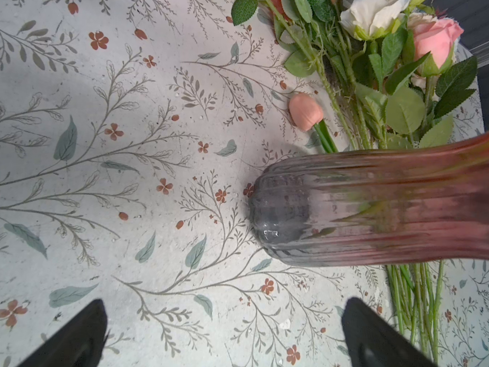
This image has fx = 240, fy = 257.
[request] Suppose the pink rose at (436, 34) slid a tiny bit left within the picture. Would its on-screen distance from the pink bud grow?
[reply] no
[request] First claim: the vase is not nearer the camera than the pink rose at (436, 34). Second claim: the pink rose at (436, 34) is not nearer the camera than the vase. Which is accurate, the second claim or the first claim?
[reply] the second claim
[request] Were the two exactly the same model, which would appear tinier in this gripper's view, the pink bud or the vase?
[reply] the pink bud
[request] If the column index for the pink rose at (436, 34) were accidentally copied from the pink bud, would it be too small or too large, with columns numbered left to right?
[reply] too small
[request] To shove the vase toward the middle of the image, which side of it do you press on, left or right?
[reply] right
